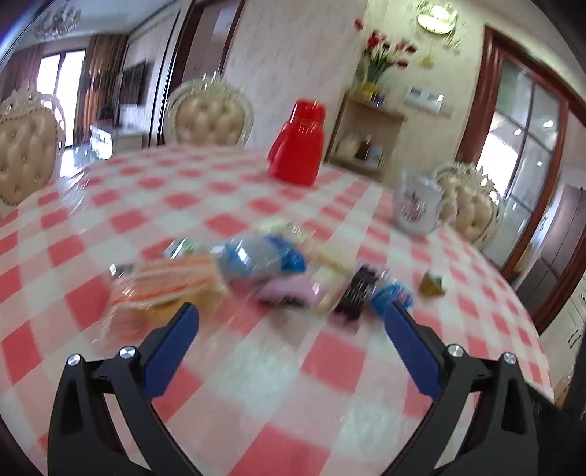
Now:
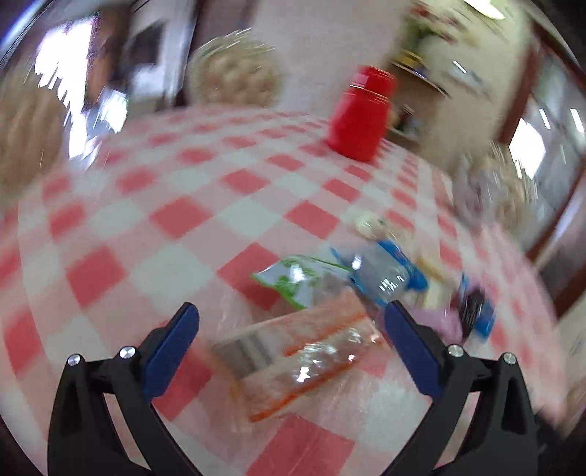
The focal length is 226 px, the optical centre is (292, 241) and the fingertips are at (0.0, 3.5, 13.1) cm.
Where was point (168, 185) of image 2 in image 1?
[126, 200]
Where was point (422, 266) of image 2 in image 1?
[318, 258]
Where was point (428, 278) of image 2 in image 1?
[315, 264]
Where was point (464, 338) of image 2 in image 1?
[352, 313]
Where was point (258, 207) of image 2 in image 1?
[185, 216]
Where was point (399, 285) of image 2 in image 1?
[269, 262]
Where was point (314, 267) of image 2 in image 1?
[196, 245]
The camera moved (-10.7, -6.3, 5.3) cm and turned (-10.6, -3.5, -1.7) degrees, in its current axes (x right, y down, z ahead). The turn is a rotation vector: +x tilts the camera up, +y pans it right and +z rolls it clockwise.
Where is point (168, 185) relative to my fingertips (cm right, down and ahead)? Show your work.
Match in image 1: (126, 200)
Lens distortion: too large to triangulate
Estimated depth: about 26.1 cm
Right of the camera: about -16.4 cm
Down from the camera: about -7.4 cm
Offset = (right, down, depth) - fingertips = (-16.4, -7.4, 26.1) - (0.0, 3.5, 13.1) = (-16.4, -10.9, 13.0) cm
Between the fingers? no
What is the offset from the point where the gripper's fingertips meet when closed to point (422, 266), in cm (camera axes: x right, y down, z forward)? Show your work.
Match in image 1: (318, 258)
Lens distortion: too large to triangulate
Estimated depth: about 25.0 cm
Right of the camera: about 16.4 cm
Down from the camera: about 3.2 cm
Offset = (right, down, depth) - fingertips = (16.4, 3.2, 25.0) - (0.0, 3.5, 13.1) = (16.4, -0.3, 11.9) cm
Between the fingers? no
